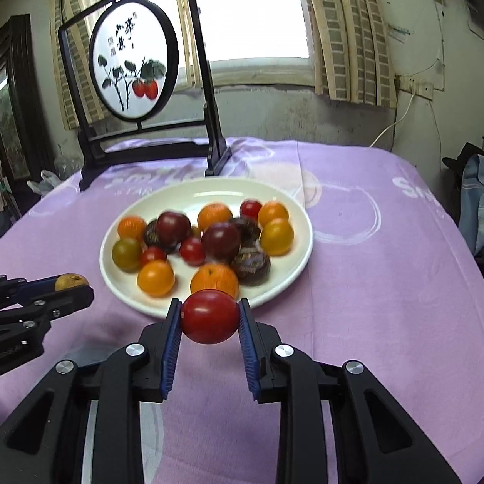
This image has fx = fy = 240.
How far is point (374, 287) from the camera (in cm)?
20.6
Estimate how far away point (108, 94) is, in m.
0.45
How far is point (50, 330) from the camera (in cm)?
22.7
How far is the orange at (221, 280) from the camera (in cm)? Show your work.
Physical size ≈ 4.2 cm
Endpoints: (193, 277), (238, 282)
Size in pixels = √((238 − 193)² + (282 − 277)²) = 45 px
Depth = focal length × physical size ÷ size in pixels = 240 × 4.2 ÷ 45 = 22.4 cm
